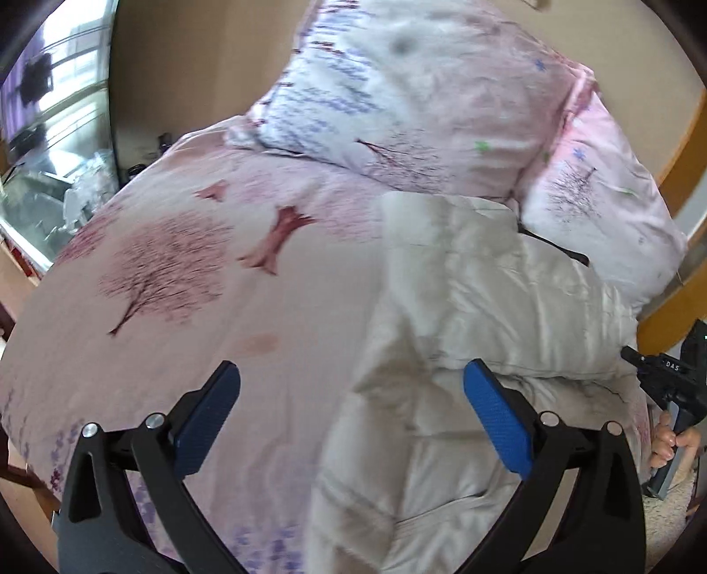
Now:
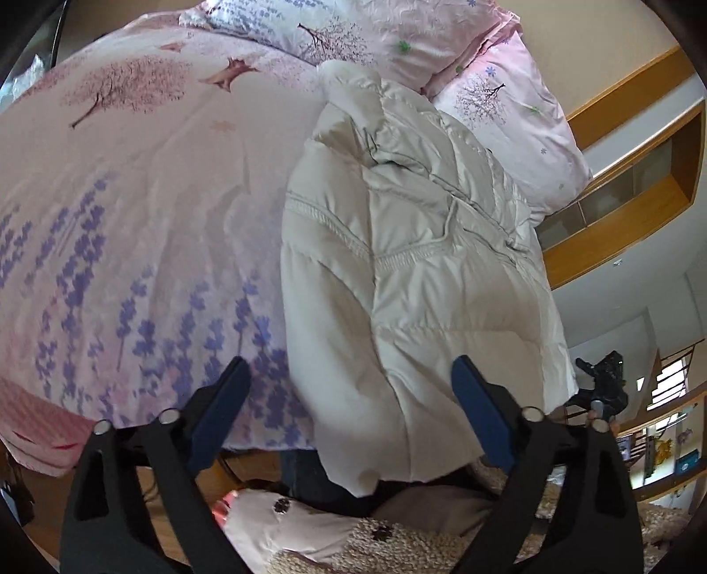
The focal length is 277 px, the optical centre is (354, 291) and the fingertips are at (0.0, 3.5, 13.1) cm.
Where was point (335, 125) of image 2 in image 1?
[384, 351]
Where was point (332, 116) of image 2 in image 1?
[384, 327]
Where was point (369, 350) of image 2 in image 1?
out of view
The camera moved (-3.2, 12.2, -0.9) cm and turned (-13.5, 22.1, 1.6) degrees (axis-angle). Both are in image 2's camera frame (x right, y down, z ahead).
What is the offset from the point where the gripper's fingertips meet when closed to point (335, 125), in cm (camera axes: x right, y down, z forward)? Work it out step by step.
Match in image 1: (384, 351)
Lens distortion: too large to triangulate
Depth by eye ≈ 18.4 cm
Right of the camera ≈ -1.5 cm
Down from the camera ≈ -12.7 cm
Offset = (right, down, depth) - fingertips = (-1.5, -12.7, 18.4) - (0.0, 3.5, 13.1) = (-1.5, -16.2, 5.3) cm
If I closed now, would that point be between the fingertips? no
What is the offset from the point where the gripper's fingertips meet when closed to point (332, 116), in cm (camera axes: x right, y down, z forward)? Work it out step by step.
Match in image 1: (384, 327)
Lens distortion: too large to triangulate
Depth by eye ≈ 19.5 cm
Right of the camera ≈ -1.8 cm
Down from the camera ≈ -14.5 cm
Offset = (right, down, depth) - fingertips = (-1.8, -14.5, 19.5) - (0.0, 3.5, 13.1) = (-1.8, -18.0, 6.4) cm
If I closed now, would that point be between the fingertips? no
